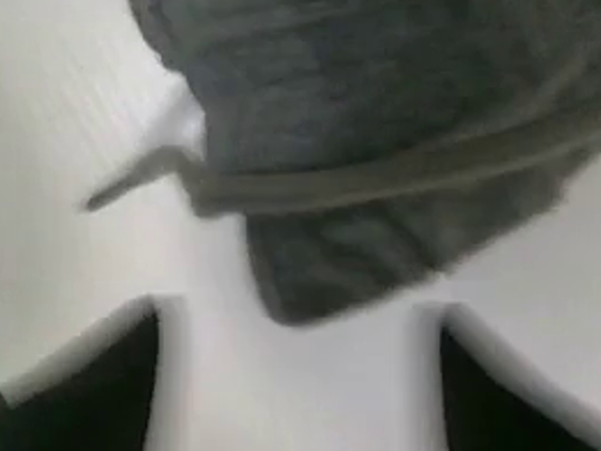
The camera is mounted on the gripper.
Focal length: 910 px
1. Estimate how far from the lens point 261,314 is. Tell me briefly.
About 23.9 centimetres.
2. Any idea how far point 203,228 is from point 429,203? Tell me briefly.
6.4 centimetres
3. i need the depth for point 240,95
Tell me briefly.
Estimated at 17.4 centimetres.
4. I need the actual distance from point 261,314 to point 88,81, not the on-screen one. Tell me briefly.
Somewhere around 7.8 centimetres.
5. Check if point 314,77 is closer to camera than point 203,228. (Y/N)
Y.
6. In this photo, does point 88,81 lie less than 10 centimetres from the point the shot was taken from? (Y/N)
N.
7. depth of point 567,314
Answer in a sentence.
That's 22.0 centimetres.
